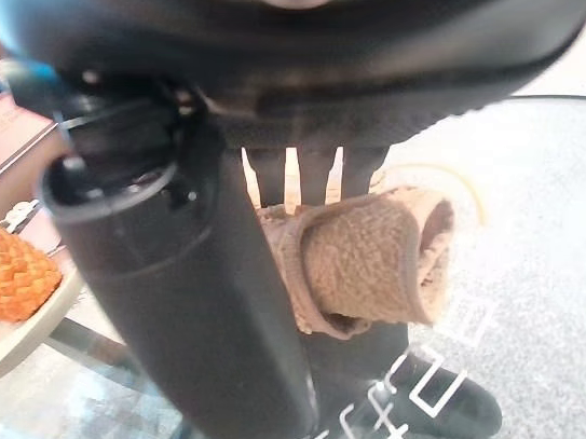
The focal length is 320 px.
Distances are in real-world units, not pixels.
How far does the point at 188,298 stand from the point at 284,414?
4.9cm

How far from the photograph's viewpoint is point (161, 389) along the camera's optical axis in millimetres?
79

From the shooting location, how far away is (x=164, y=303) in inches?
2.67

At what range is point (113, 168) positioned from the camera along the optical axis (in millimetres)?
61

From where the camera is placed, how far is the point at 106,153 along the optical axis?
6.0 centimetres

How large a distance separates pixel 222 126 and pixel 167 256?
28mm

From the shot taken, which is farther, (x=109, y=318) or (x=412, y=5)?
(x=109, y=318)

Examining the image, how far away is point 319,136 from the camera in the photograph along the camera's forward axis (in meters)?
0.07

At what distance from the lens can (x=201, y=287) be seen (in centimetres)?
6.8

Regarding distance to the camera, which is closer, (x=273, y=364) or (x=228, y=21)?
(x=228, y=21)

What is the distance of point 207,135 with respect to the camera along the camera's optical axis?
2.52 inches

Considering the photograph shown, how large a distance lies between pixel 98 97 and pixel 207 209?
1.04 inches

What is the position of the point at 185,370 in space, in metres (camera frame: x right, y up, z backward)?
(-0.026, -0.036, -0.077)

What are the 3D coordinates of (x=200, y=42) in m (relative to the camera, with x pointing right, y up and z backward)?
(-0.014, 0.026, -0.050)

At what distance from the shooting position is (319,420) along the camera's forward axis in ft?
0.46

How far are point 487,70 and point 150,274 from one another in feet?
0.23

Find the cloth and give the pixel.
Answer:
[372,260]

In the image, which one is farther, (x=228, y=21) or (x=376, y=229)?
(x=376, y=229)
